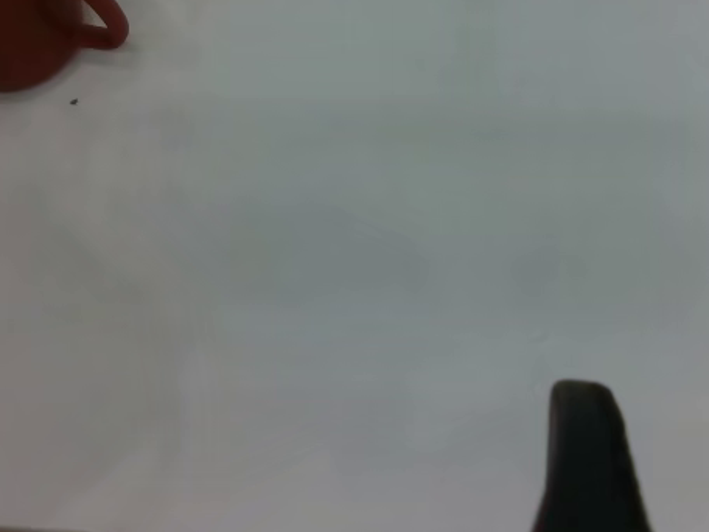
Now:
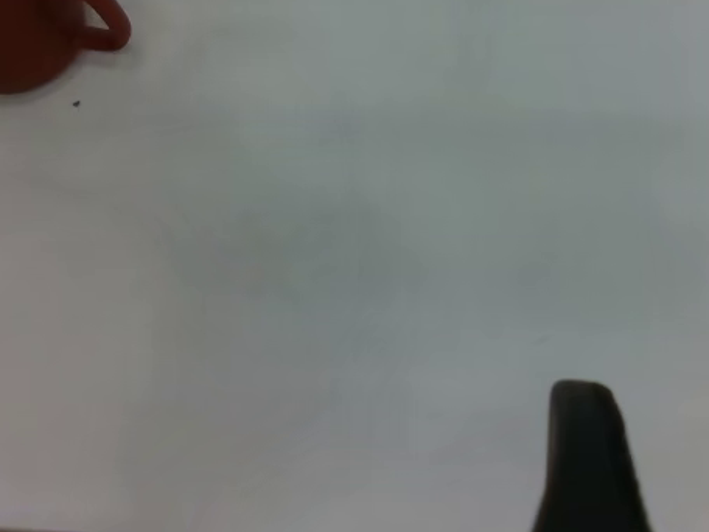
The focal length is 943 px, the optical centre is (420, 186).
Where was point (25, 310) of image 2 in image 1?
[23, 309]
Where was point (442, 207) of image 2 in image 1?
[441, 206]
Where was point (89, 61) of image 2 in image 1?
[87, 59]
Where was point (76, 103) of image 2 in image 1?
[74, 101]
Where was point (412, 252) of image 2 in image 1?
[411, 251]
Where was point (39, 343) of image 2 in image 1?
[37, 342]
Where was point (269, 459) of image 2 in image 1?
[268, 459]
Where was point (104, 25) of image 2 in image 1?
[102, 23]
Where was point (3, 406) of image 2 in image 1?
[1, 406]
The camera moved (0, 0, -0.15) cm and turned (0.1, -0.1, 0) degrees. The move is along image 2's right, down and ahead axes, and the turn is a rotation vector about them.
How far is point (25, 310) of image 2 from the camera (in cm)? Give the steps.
In image 1: (23, 309)
Lens distortion: small
Corrected for the turn = (23, 309) rotated by (-0.1, 0.1, 0) degrees = (25, 311)
Shift in y = 311 - 310 = 1 px, too small to triangulate
Depth by eye ≈ 52.1 cm
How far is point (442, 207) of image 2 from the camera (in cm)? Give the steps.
In image 1: (441, 206)
Lens distortion: small
Corrected for the turn = (441, 206) rotated by (-0.1, 0.1, 0) degrees = (443, 208)
Shift in x = 443 - 442 = 1 px, too small to triangulate
Depth by eye ≈ 54.7 cm
